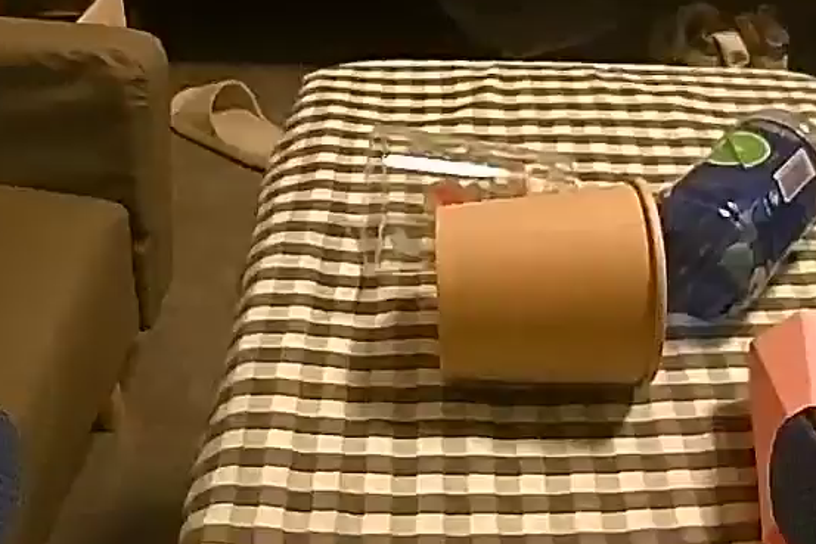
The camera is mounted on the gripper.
Operator: Viewed from the camera, which direction does the bottle at (735,215) move if it trades places with the brown paper cup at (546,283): left or right?
Robot: Left.
Operator: In a horizontally flipped copy of this photo, which side would the bottle at (735,215) be on compared with the brown paper cup, right or left?
Robot: Left.
